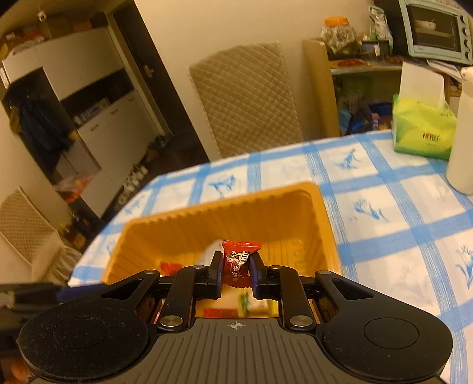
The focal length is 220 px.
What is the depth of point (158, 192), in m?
0.470
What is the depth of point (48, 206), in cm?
153.4
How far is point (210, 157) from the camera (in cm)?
144.6
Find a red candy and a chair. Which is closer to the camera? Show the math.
Red candy: pixel (237, 259), depth ≈ 13.3 cm
Chair: pixel (248, 97), depth ≈ 91.3 cm
Compare the depths: 13.3 < 91.3
Closer: red candy
